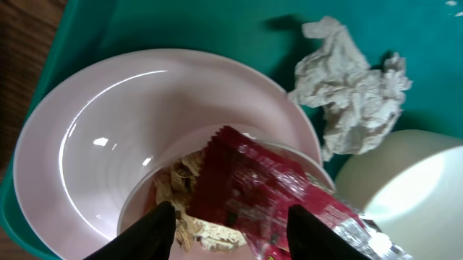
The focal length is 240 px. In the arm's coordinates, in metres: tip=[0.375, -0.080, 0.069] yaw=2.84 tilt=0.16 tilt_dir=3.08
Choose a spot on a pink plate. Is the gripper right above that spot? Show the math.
Pink plate: pixel (150, 96)
Where the gripper would land: (229, 213)
Gap right in the image ~ -0.036 m
Gap up in the image ~ 0.033 m
Image right, in the arm's axes = (cos(yaw), sin(yaw)) = (cos(2.84), sin(2.84)) = (-0.955, 0.297)
Image up, in the arm's axes = (-sin(yaw), cos(yaw)) = (-0.297, -0.955)
Move = gap right * image right + gap up * image up = -0.036 * (-0.955, 0.297) + 0.033 * (-0.297, -0.955) = (0.025, -0.042) m
Target = tip + move = (0.375, -0.080) + (0.025, -0.042) = (0.400, -0.122) m
Distance to move = sqrt(0.025**2 + (-0.042)**2) = 0.049 m
Lined up (within 0.02 m)? 0.049 >= 0.02, so no
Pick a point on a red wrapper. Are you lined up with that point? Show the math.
Red wrapper: pixel (253, 183)
Where the gripper would land: (229, 213)
Gap right in the image ~ 0.010 m
Gap up in the image ~ 0.012 m
Image right, in the arm's axes = (cos(yaw), sin(yaw)) = (cos(2.84), sin(2.84)) = (-0.955, 0.297)
Image up, in the arm's axes = (-sin(yaw), cos(yaw)) = (-0.297, -0.955)
Move = gap right * image right + gap up * image up = 0.010 * (-0.955, 0.297) + 0.012 * (-0.297, -0.955) = (-0.013, -0.008) m
Target = tip + move = (0.375, -0.080) + (-0.013, -0.008) = (0.362, -0.088) m
Distance to move = sqrt((-0.013)**2 + (-0.008)**2) = 0.015 m
Lined up (within 0.02 m)? 0.015 < 0.02, so yes
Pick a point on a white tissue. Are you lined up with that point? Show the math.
White tissue: pixel (357, 92)
Where the gripper would land: (229, 213)
Gap right in the image ~ 0.075 m
Gap up in the image ~ 0.038 m
Image right, in the arm's axes = (cos(yaw), sin(yaw)) = (cos(2.84), sin(2.84)) = (-0.955, 0.297)
Image up, in the arm's axes = (-sin(yaw), cos(yaw)) = (-0.297, -0.955)
Move = gap right * image right + gap up * image up = 0.075 * (-0.955, 0.297) + 0.038 * (-0.297, -0.955) = (-0.083, -0.014) m
Target = tip + move = (0.375, -0.080) + (-0.083, -0.014) = (0.292, -0.094) m
Distance to move = sqrt((-0.083)**2 + (-0.014)**2) = 0.084 m
Lined up (within 0.02 m)? 0.084 >= 0.02, so no
